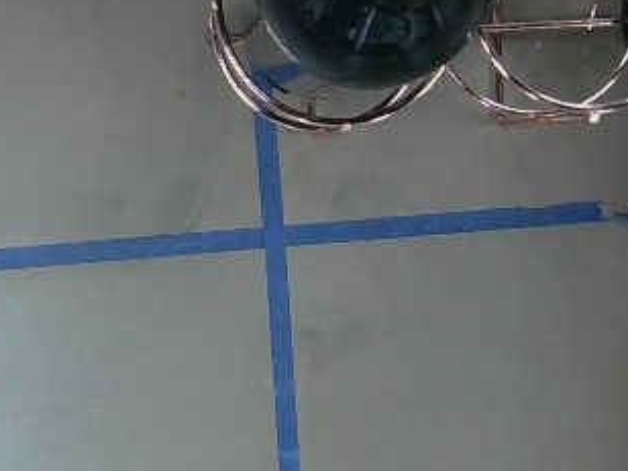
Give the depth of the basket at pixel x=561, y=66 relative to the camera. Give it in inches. 17.4
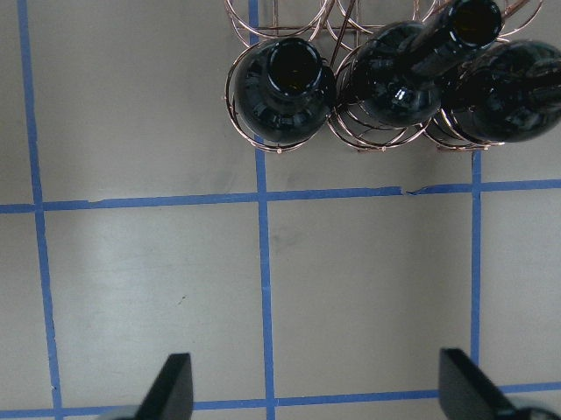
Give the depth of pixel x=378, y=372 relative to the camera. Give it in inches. 18.4
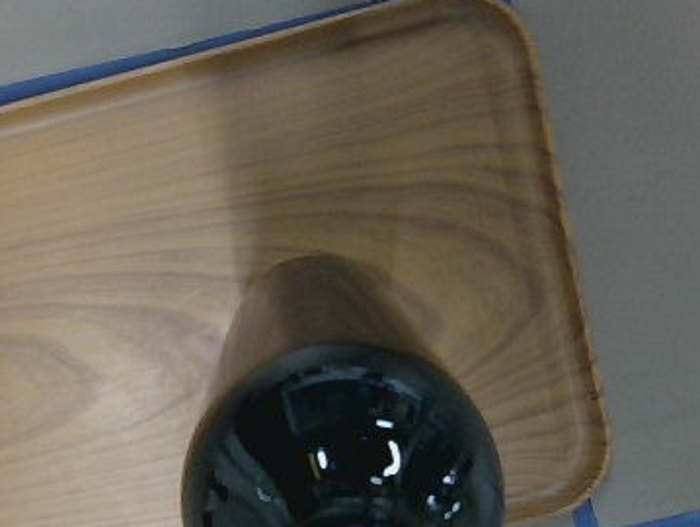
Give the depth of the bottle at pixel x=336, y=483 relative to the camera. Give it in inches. 7.1
